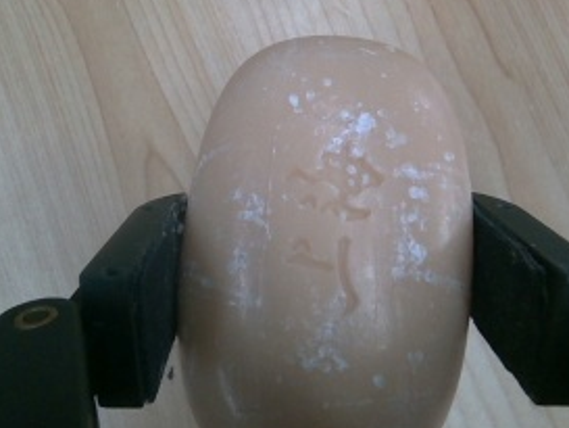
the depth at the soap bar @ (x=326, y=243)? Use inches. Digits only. 2.9
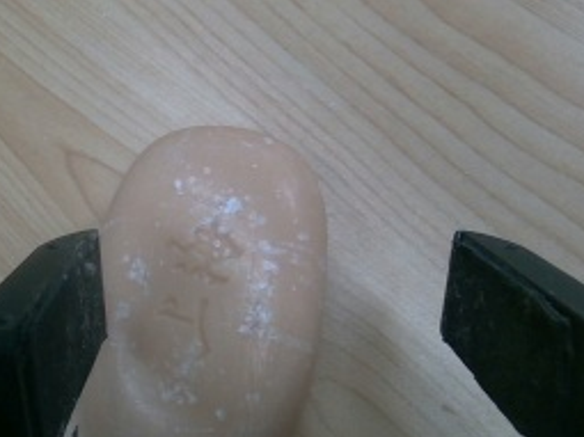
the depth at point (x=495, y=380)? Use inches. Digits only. 3.4
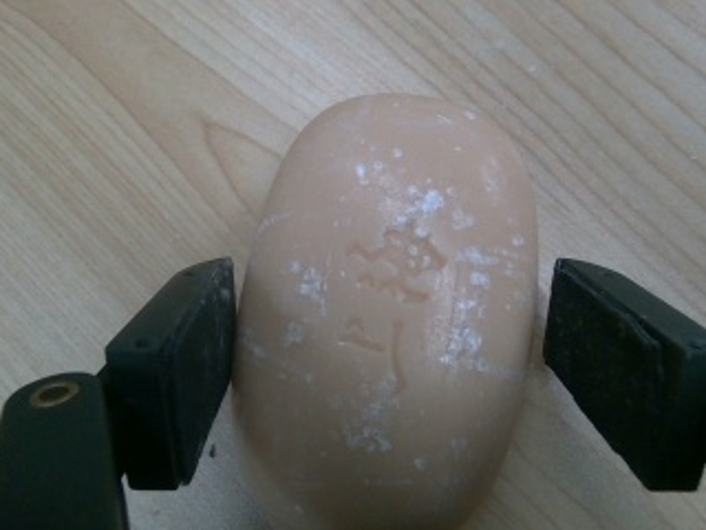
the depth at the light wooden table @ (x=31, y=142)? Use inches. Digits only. 4.9
